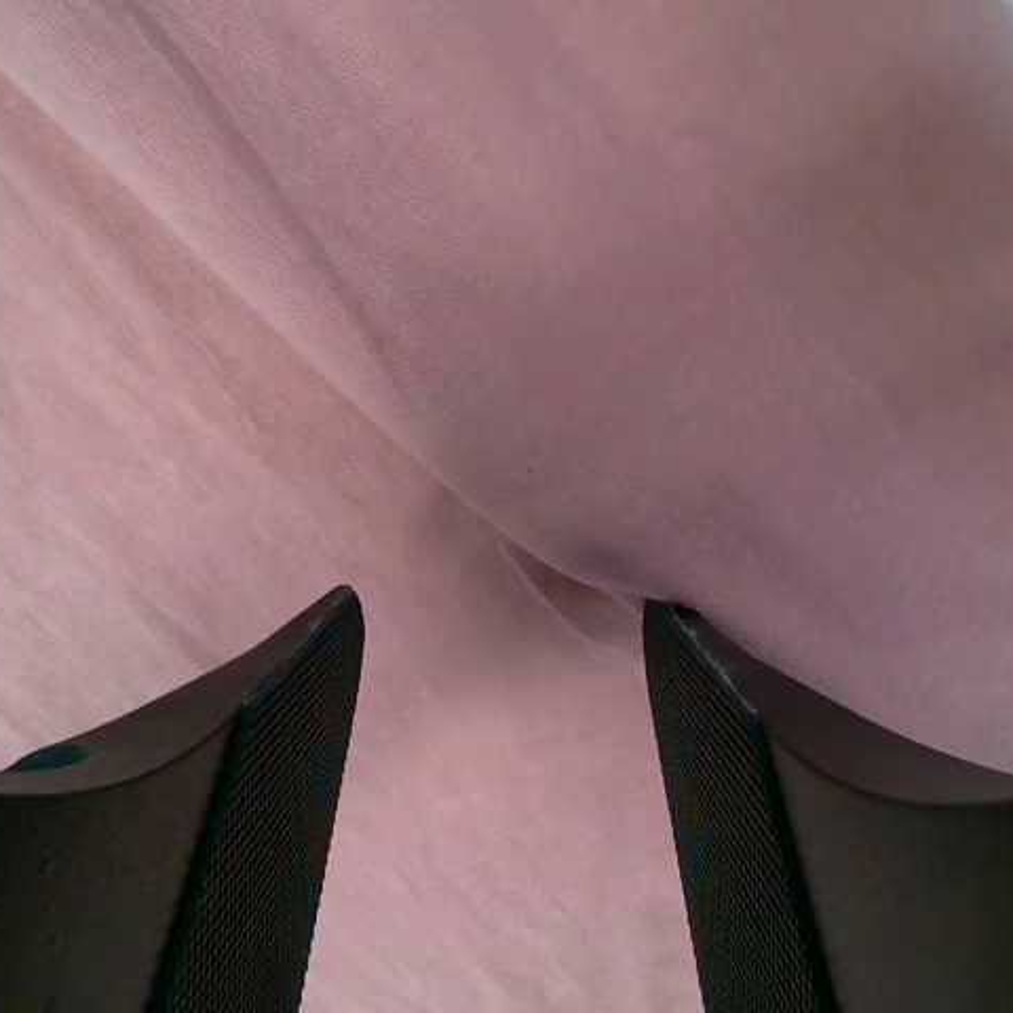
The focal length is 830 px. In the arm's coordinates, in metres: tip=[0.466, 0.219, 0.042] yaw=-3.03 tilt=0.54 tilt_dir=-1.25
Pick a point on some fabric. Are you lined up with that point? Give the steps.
Fabric: pixel (507, 317)
Where the gripper would land: (512, 560)
Gap right in the picture ~ 0.000 m
Gap up in the picture ~ 0.050 m
Picture right, in the arm's axes = (cos(yaw), sin(yaw)) = (cos(-3.03), sin(-3.03)) = (-0.994, -0.111)
Picture up, in the arm's axes = (-sin(yaw), cos(yaw)) = (0.111, -0.994)
Move = gap right * picture right + gap up * picture up = 0.000 * (-0.994, -0.111) + 0.050 * (0.111, -0.994) = (0.006, -0.050) m
Target = tip + move = (0.466, 0.219) + (0.006, -0.050) = (0.472, 0.169) m
Length of the move = sqrt(0.006**2 + (-0.050)**2) = 0.050 m
Lined up (within 0.02 m)? 0.050 >= 0.02, so no
